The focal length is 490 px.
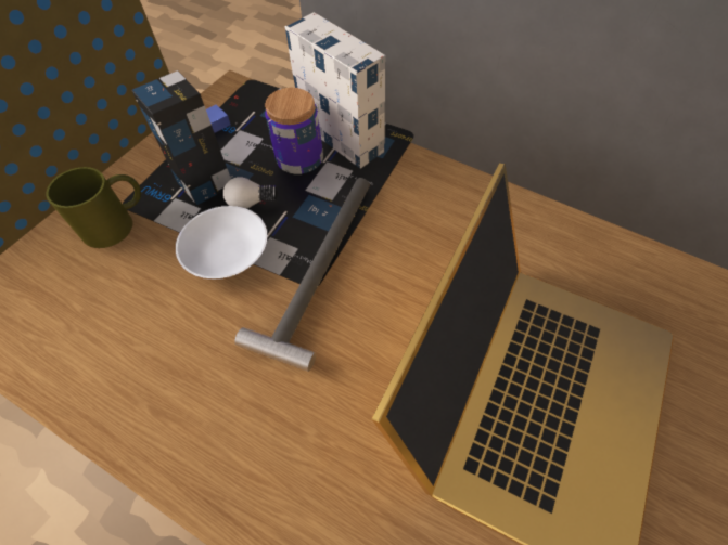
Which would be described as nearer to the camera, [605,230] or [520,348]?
[520,348]

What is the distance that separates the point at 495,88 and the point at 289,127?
1.702ft

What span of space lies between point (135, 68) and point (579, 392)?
1.120 meters

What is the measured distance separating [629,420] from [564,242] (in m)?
0.294

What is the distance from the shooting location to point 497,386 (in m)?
0.652

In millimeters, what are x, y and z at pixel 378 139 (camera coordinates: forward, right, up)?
(864, 26, 238)

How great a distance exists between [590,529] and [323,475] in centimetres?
31.8

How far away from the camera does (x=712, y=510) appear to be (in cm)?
57.6

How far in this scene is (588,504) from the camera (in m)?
0.575

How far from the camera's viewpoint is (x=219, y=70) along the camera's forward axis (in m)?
2.546

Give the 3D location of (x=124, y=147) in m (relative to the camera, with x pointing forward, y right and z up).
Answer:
(1.191, -0.570, 0.299)

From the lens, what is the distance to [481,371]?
665 mm

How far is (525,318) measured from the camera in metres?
0.704

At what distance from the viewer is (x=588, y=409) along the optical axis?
63.3cm

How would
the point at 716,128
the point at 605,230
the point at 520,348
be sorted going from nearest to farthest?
1. the point at 520,348
2. the point at 605,230
3. the point at 716,128

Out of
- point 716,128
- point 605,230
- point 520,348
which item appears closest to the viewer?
point 520,348

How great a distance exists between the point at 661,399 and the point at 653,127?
1.860 feet

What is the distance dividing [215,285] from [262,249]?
0.090m

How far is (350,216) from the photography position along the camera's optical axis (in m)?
0.801

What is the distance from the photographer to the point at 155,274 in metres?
0.776

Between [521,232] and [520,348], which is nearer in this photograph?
[520,348]

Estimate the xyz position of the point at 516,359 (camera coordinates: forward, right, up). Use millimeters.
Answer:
(672, 212, -120)
